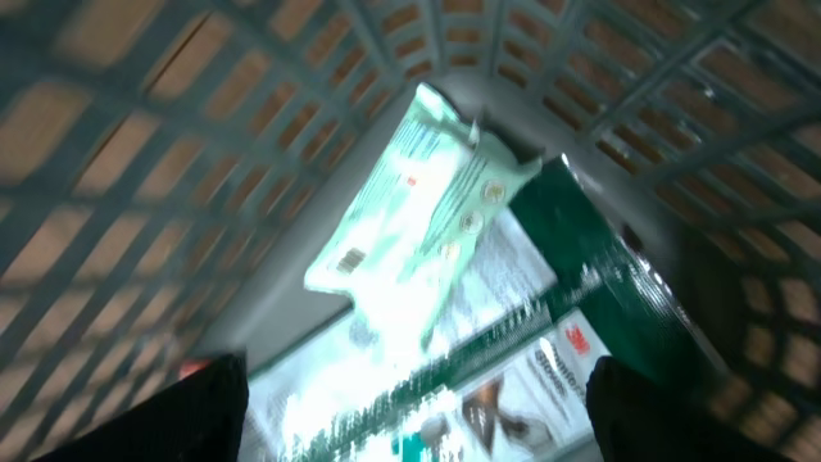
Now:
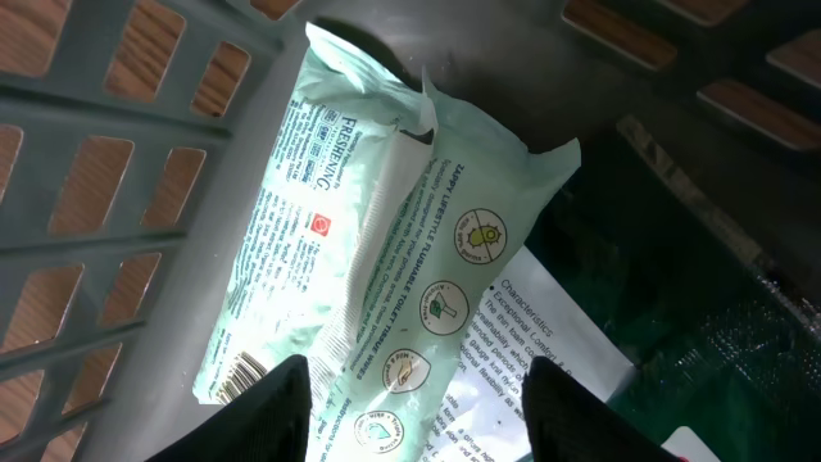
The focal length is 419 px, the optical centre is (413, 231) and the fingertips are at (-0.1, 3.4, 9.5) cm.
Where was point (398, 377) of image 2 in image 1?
[445, 253]
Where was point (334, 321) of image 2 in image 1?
[414, 228]
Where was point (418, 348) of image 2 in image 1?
[457, 239]
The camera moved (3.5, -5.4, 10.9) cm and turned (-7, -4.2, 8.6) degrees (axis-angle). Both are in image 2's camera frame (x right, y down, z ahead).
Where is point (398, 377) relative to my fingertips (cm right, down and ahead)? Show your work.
In image 1: (445, 253)
Lens distortion: small
Without the rotation = (445, 253) rotated by (7, 4.2, -8.6) degrees = (475, 194)
Parallax in y = 194 - 377 = -183 px
Pixels from centre = 194 - 231 = -37 px
Depth = (focal length · move down - pixels from centre · move ahead) / parallax = (419 · (-5.4) - (-37) · 10.9) / (-183) = (-2262.6 - (-403.3)) / (-183) = -1859.3 / (-183) = 10.2 cm
Right of the camera = (x - centre x) · depth / focal length = (398 - 413) · 10.2 / 419 = -0.4 cm
Down from the camera = (y - centre y) · depth / focal length = (377 - 231) · 10.2 / 419 = 3.6 cm
Offset = (right, down, depth) - fingertips = (-0.4, 3.6, 10.2) - (-0.1, 3.4, 9.5) = (-0.3, 0.2, 0.7) cm
Is that point where the fingertips would close? maybe
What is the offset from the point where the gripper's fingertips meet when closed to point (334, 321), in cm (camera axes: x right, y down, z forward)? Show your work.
In image 1: (414, 228)
Lens distortion: small
Without the rotation = (414, 228) rotated by (7, 4.2, -8.6) degrees = (440, 174)
Parallax in y = 174 - 321 = -147 px
Pixels from centre = 174 - 231 = -57 px
Depth = (focal length · move down - pixels from centre · move ahead) / parallax = (419 · (-5.4) - (-57) · 10.9) / (-147) = (-2262.6 - (-621.3)) / (-147) = -1641.3 / (-147) = 11.2 cm
Right of the camera = (x - centre x) · depth / focal length = (334 - 413) · 11.2 / 419 = -2.1 cm
Down from the camera = (y - centre y) · depth / focal length = (321 - 231) · 11.2 / 419 = 2.4 cm
Offset = (right, down, depth) - fingertips = (-2.1, 2.4, 11.2) - (-0.1, 3.4, 9.5) = (-2.0, -1.0, 1.7) cm
Is that point where the fingertips would close? no
